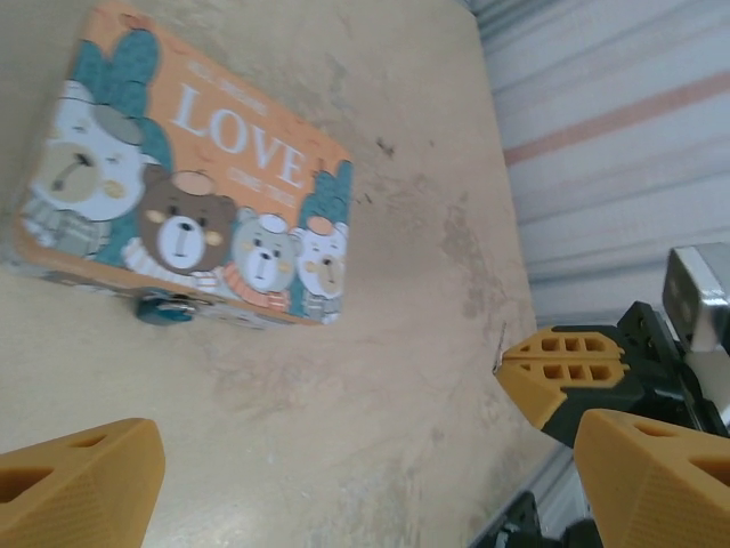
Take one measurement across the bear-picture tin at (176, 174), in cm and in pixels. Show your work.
Actual span ≈ 17.3 cm
Opposite edges: (47, 128), (346, 236)
Span in the image = √((346 − 47)² + (236 − 128)²) = 318 px
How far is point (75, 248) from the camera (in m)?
0.181
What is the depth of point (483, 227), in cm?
62.1
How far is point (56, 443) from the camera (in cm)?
7.9
